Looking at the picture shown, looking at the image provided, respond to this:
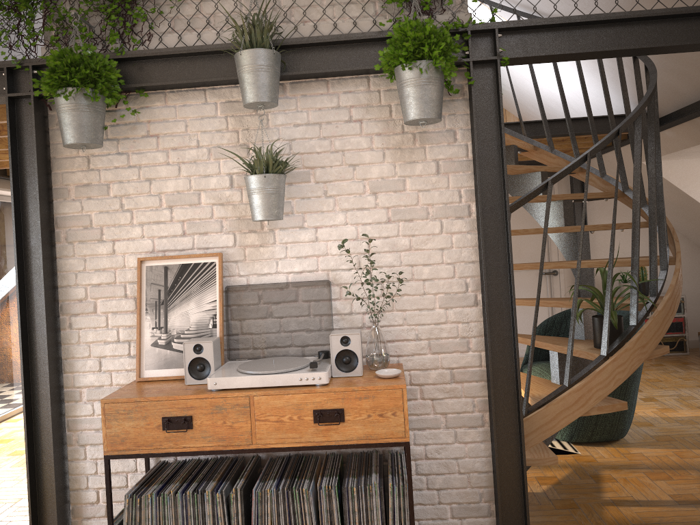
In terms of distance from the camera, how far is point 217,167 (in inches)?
116

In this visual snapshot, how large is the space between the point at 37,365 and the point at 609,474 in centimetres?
336

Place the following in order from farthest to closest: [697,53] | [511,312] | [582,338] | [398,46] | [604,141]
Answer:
[697,53]
[582,338]
[604,141]
[511,312]
[398,46]

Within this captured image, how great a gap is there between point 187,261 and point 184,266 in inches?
1.0

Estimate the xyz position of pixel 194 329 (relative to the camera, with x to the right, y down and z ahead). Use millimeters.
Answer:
(-733, 435, 2854)

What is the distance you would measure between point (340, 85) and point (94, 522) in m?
2.45

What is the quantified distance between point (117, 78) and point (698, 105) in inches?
160

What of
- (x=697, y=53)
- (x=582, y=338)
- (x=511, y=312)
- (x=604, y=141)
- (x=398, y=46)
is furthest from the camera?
(x=697, y=53)

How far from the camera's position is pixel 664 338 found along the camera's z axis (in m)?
7.07

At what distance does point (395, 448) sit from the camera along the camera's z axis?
2.90 m

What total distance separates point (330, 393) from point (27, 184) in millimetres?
1811

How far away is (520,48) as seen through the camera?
2.84 metres

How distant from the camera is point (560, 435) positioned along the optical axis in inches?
171

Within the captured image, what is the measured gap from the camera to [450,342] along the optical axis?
9.47 ft

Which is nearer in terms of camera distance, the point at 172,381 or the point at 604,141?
the point at 172,381

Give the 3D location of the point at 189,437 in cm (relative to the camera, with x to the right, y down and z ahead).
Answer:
(-66, 82, 248)

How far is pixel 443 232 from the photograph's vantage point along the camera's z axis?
2894 mm

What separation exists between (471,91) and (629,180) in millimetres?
4918

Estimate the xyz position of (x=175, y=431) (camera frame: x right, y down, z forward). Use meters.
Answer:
(-0.71, 0.79, 2.47)

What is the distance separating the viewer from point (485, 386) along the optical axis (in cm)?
288

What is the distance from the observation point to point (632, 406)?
4.31 meters

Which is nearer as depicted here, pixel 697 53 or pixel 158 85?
pixel 158 85

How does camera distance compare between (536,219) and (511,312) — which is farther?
(536,219)
